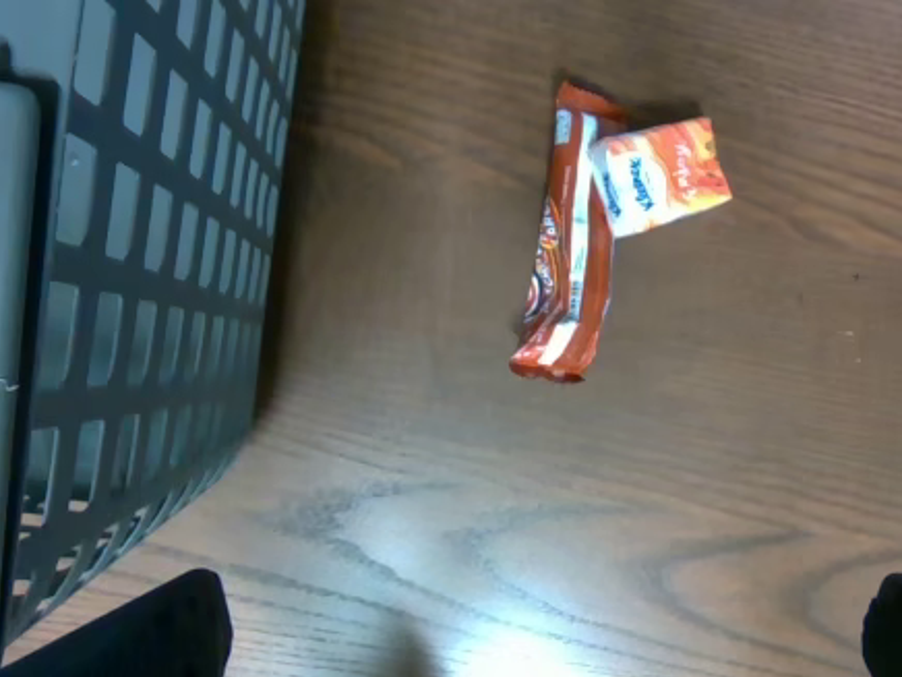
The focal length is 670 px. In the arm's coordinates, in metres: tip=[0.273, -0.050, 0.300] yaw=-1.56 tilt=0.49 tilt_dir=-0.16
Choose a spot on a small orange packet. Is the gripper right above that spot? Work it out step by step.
Small orange packet: at (658, 179)
Going straight down, the gripper lands at: (492, 441)
Offset right in the picture ≈ 0.087 m
Offset up in the picture ≈ 0.146 m
Picture right, in the arm's axes = (cos(yaw), sin(yaw)) = (cos(-1.56), sin(-1.56)) = (0.011, -1.000)
Picture up, in the arm's axes = (-sin(yaw), cos(yaw)) = (1.000, 0.011)
Move = offset right × picture right + offset up × picture up = 0.087 × (0.011, -1.000) + 0.146 × (1.000, 0.011) = (0.147, -0.085) m
New position = tip + move = (0.273, -0.050) + (0.147, -0.085) = (0.420, -0.135) m
Length of the move = √(0.147² + (-0.085)²) = 0.170 m
Lined up (within 0.02 m)? 0.170 ≥ 0.02, so no
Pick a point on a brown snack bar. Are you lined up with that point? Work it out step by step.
Brown snack bar: at (572, 266)
Going straight down, the gripper lands at: (492, 441)
Offset right in the picture ≈ 0.042 m
Offset up in the picture ≈ 0.101 m
Picture right, in the arm's axes = (cos(yaw), sin(yaw)) = (cos(-1.56), sin(-1.56)) = (0.011, -1.000)
Picture up, in the arm's axes = (-sin(yaw), cos(yaw)) = (1.000, 0.011)
Move = offset right × picture right + offset up × picture up = 0.042 × (0.011, -1.000) + 0.101 × (1.000, 0.011) = (0.101, -0.041) m
New position = tip + move = (0.273, -0.050) + (0.101, -0.041) = (0.374, -0.091) m
Length of the move = √(0.101² + (-0.041)²) = 0.109 m
Lined up (within 0.02 m)? 0.109 ≥ 0.02, so no
